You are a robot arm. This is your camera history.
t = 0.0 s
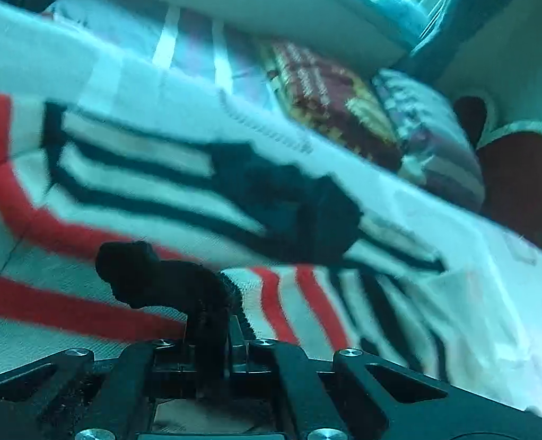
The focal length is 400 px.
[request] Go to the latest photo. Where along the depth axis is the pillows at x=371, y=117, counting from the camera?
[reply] roughly 53.1in
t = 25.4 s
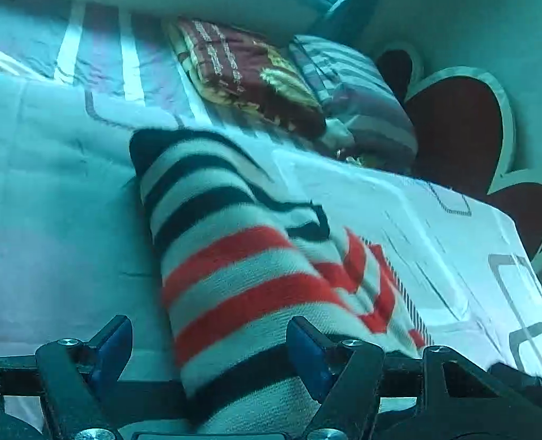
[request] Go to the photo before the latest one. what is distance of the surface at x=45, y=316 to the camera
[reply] roughly 5.3in
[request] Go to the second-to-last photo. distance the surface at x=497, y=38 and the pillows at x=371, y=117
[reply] roughly 44.2in
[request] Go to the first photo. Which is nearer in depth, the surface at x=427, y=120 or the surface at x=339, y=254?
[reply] the surface at x=339, y=254
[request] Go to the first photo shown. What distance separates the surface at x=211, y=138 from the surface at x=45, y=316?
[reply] roughly 7.5in
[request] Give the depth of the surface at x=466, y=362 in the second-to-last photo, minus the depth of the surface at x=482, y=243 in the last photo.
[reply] -15.0in
